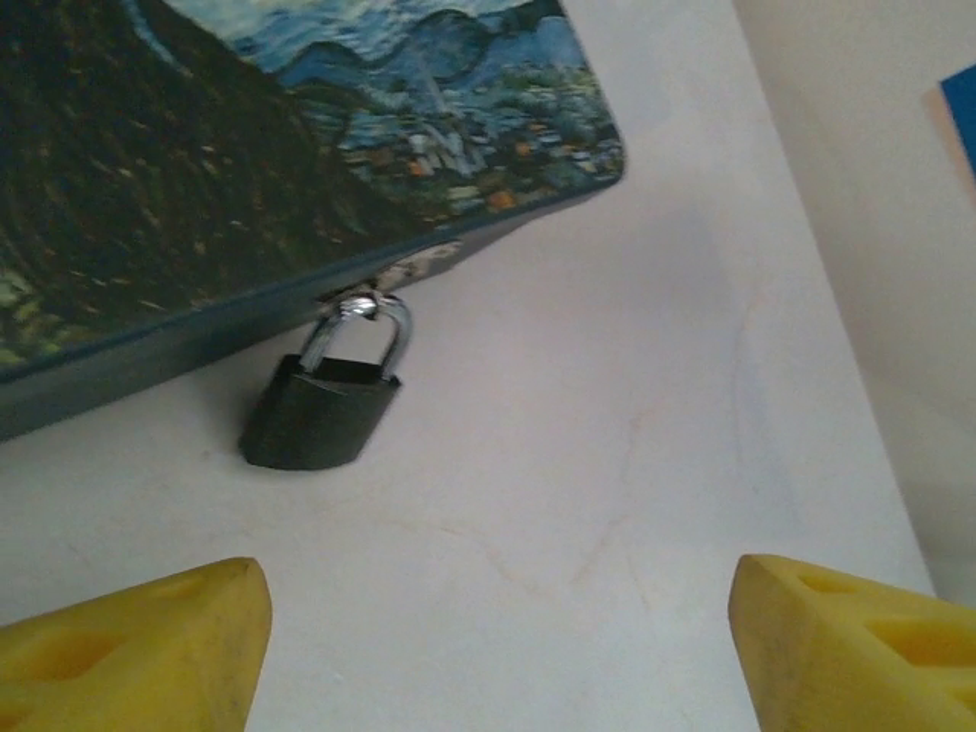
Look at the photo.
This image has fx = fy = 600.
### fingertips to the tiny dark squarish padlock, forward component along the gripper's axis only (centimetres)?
around 5.2 cm

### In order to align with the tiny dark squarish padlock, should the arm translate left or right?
left

